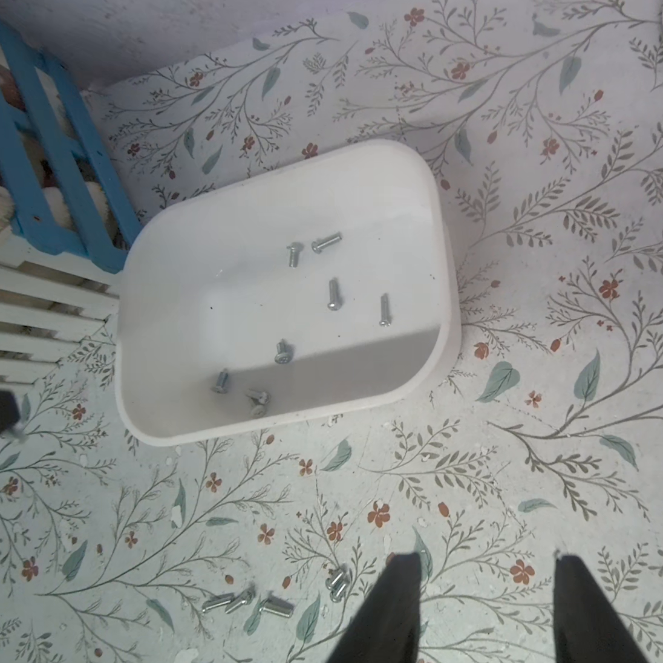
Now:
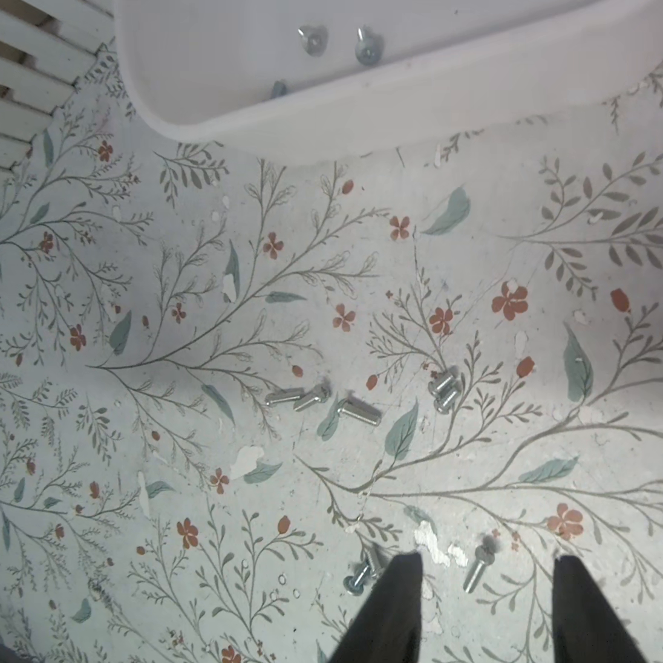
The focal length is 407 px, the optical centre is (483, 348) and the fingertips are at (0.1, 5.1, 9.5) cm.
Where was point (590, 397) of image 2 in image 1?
[431, 577]
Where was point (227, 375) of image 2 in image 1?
[170, 588]
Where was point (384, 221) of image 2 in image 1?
[295, 462]
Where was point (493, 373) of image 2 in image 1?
[370, 566]
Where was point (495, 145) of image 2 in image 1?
[365, 413]
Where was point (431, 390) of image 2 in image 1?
[327, 584]
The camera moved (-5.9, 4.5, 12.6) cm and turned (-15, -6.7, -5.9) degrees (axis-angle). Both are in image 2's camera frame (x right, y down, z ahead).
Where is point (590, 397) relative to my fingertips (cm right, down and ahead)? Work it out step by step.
Match in image 1: (431, 577)
Lens distortion: small
Without the rotation = (431, 577) rotated by (15, 6.7, 5.9) degrees = (466, 447)
Parallax in x = 466 - 590 = -124 px
Pixels from centre = 466 - 483 = -17 px
Depth = (focal length * move right - pixels from centre * move ahead) / parallax = (407 * (-5.9) - (-17) * 12.6) / (-124) = (-2401.3 - (-214.2)) / (-124) = -2187.1 / (-124) = 17.6 cm
Right of the camera = (x - centre x) * depth / focal length = (590 - 483) * 17.6 / 407 = 4.6 cm
Down from the camera = (y - centre y) * depth / focal length = (397 - 348) * 17.6 / 407 = 2.1 cm
Offset = (right, down, depth) - fingertips = (4.6, 2.1, 17.6) - (0.1, 5.1, 9.5) = (4.5, -3.0, 8.1) cm
Is that point where the fingertips would close? no
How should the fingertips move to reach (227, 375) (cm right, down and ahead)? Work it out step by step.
Match in image 1: (170, 588)
Lens distortion: small, but non-square pixels can throw off triangulation
Depth ≈ 25.6 cm
Right of the camera = (x - centre x) * depth / focal length = (227 - 483) * 25.6 / 407 = -16.1 cm
Down from the camera = (y - centre y) * depth / focal length = (375 - 348) * 25.6 / 407 = 1.7 cm
Offset = (right, down, depth) - fingertips = (-16.1, 1.7, 25.6) - (0.1, 5.1, 9.5) = (-16.2, -3.4, 16.1) cm
Is that point where the fingertips would close? no
